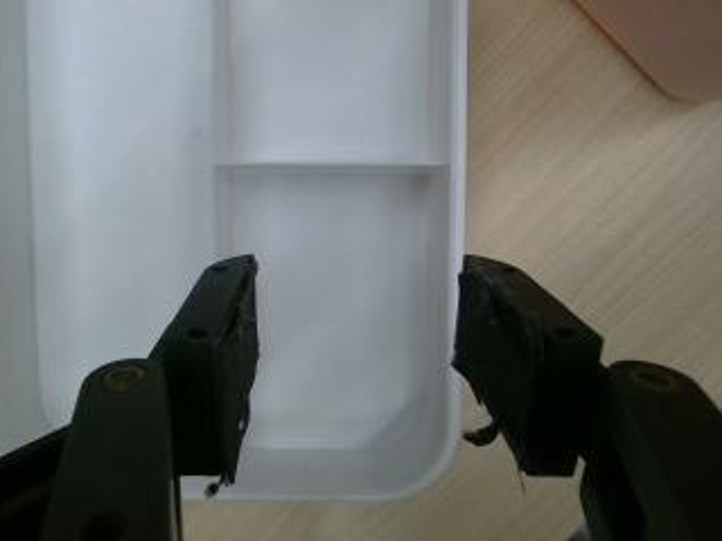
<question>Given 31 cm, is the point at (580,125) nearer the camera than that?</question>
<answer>yes</answer>
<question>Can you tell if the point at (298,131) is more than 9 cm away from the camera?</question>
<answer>yes</answer>
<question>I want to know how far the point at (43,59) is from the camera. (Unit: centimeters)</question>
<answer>16.8 cm</answer>
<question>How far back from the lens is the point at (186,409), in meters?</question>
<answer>0.075 m</answer>
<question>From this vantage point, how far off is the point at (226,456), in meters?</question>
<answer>0.077 m</answer>
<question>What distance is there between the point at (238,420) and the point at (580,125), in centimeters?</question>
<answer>16.4 cm</answer>
